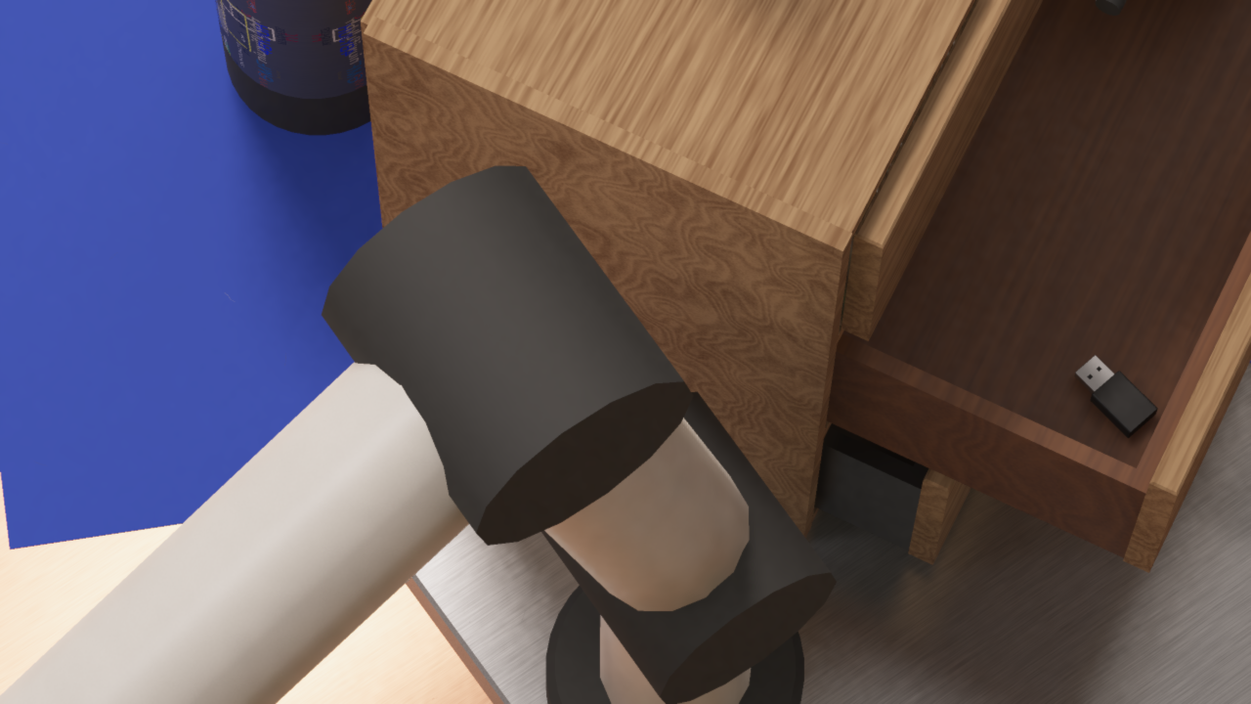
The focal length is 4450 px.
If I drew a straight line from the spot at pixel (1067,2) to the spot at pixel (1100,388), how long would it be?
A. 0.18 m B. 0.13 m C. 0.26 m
A. 0.18 m
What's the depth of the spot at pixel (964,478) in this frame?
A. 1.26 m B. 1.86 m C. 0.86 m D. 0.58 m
B. 1.86 m
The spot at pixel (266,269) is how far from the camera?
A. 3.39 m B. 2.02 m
B. 2.02 m
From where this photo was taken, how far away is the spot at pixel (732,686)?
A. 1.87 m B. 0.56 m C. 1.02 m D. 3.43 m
A. 1.87 m
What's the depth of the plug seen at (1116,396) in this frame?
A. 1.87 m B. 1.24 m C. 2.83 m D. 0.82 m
A. 1.87 m
